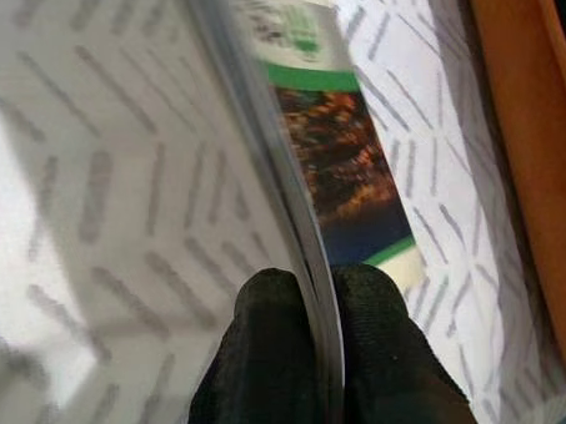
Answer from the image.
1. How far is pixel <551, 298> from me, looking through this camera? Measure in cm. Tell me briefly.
The camera is separated from pixel <551, 298> by 27.4 centimetres.
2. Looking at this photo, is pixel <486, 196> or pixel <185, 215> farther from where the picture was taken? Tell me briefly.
Given pixel <486, 196> and pixel <185, 215>, the farther one from the lens is pixel <486, 196>.
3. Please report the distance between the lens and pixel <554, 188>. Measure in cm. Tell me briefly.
The distance between the lens and pixel <554, 188> is 25.9 centimetres.
